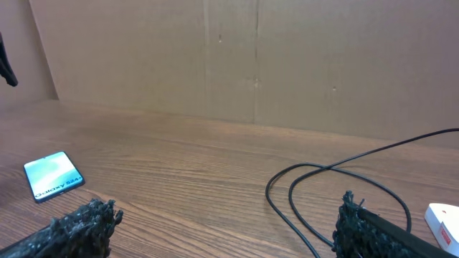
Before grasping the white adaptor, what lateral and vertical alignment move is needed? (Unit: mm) You'd go 283 mm to the right and 160 mm down.
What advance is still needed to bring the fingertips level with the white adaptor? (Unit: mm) Looks like 162 mm.
